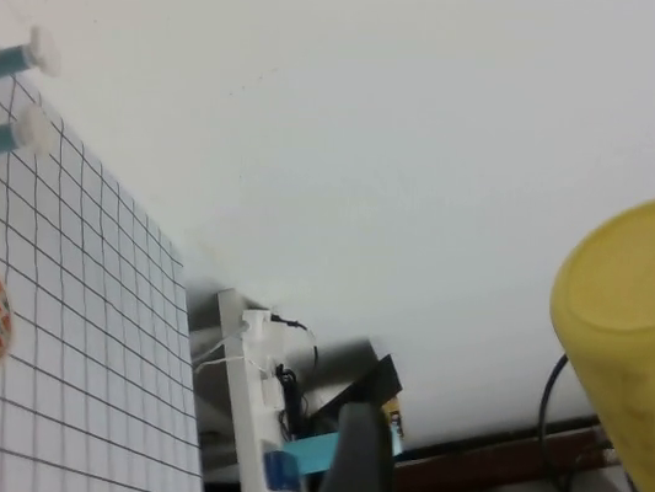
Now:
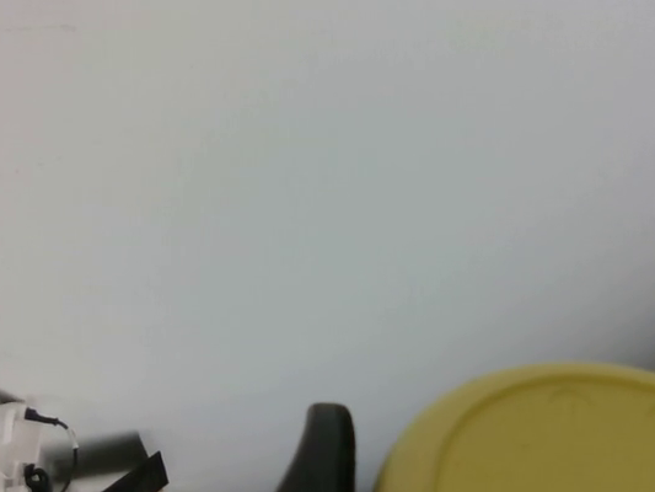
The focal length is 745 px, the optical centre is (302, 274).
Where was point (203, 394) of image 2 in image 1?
[423, 293]
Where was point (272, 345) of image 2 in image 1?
[483, 238]
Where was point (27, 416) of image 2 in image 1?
[273, 319]
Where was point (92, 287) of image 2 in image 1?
[313, 193]
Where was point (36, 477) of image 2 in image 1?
[286, 377]
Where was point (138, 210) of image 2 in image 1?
[344, 114]
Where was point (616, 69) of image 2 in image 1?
out of view
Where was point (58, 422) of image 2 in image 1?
[298, 324]
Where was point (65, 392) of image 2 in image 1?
[301, 297]
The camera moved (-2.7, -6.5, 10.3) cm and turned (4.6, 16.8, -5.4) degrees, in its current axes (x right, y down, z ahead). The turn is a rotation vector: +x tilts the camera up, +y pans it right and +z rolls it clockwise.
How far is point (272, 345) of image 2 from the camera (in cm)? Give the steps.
Same point in image 1: (483, 238)
Lens distortion: small
With the camera's turn undone = (483, 238) rotated by (-4.6, -16.8, 5.4) degrees = (261, 305)
Parallax in y = 305 − 345 = -40 px
Pixels from centre = 305 − 274 = 31 px
Depth = (focal length × move down − pixels from centre × move ahead) / parallax = (745 × (-6.5) − 31 × 10.3) / (-40) = (-4842.5 − 319.3) / (-40) = -5161.8 / (-40) = 129.0 cm
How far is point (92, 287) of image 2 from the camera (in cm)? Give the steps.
Same point in image 1: (313, 193)
Lens distortion: small
With the camera's turn undone = (313, 193) rotated by (-4.6, -16.8, 5.4) degrees = (95, 242)
Parallax in y = 242 − 287 = -45 px
Pixels from centre = 242 − 274 = -32 px
Depth = (focal length × move down − pixels from centre × move ahead) / parallax = (745 × (-6.5) − (-32) × 10.3) / (-45) = (-4842.5 − (-329.6)) / (-45) = -4512.9 / (-45) = 100.3 cm
